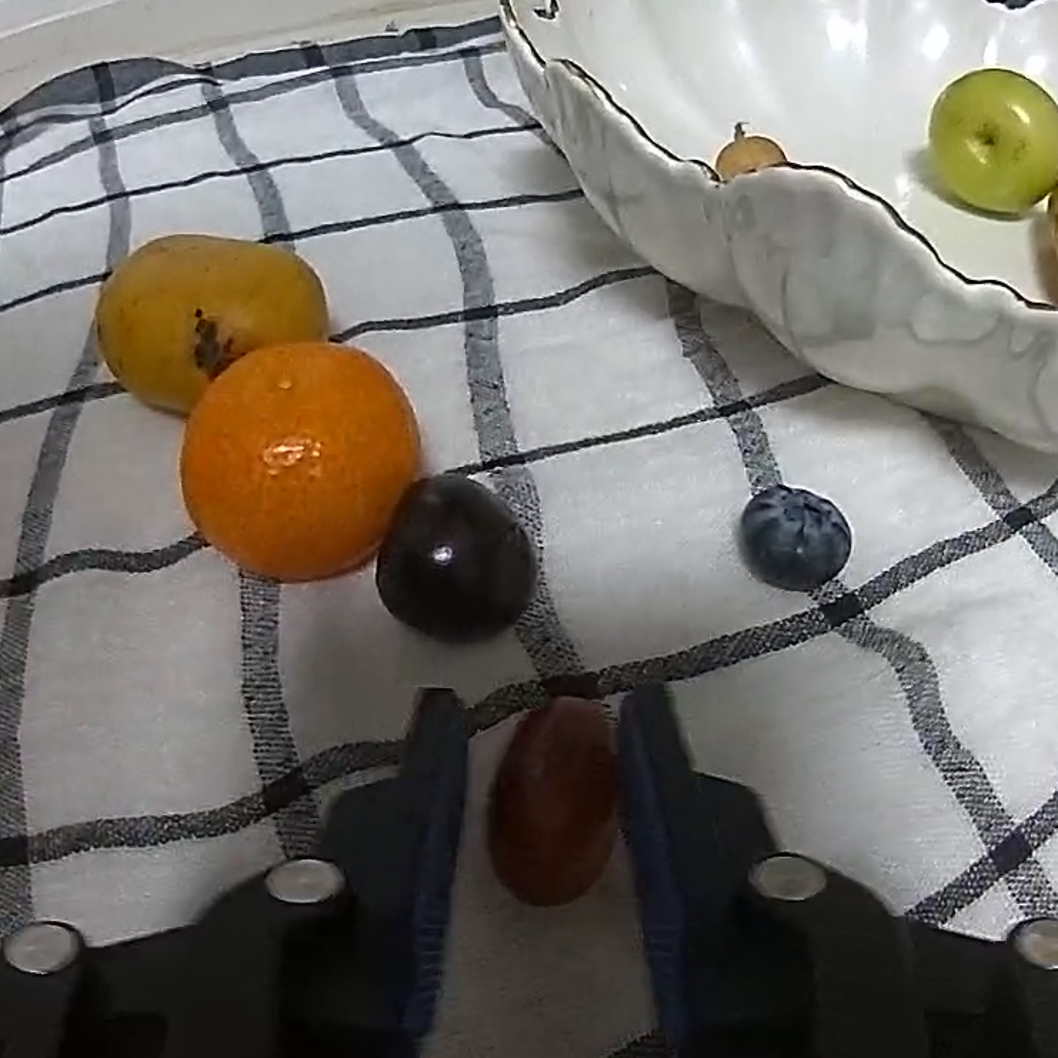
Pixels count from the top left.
In a per-half count of items, which half's total, right or left, does the dark berry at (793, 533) not add to? -> left
Poking the dark berry so it moves toward the image's vertical centre line: left or right side? -> right
If the photo were flipped vertically, which side would the white scalloped bowl at (903, 294) be on, left or right? -> right
